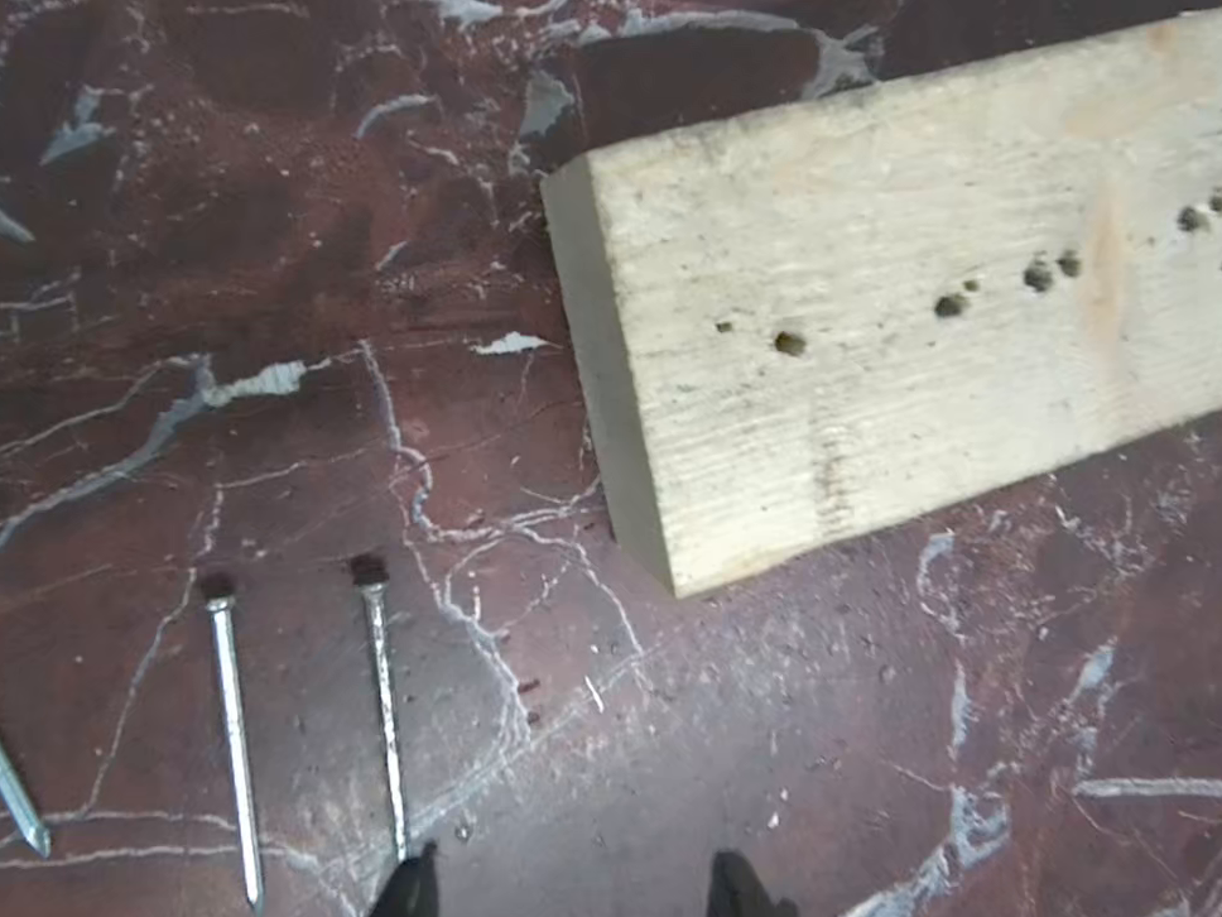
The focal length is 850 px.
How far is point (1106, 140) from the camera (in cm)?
17.5
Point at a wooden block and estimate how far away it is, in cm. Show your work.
Location: (912, 288)
Endpoints: (970, 67), (1060, 463)
Size in pixels = √((1060 − 970)² + (463 − 67)²) = 406 px
True size ≈ 7.9 cm
Distance from the camera = focal length × true size ÷ size in pixels = 850 × 7.9 ÷ 406 = 16.5 cm
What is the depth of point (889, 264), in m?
0.165
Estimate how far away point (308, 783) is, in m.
0.186
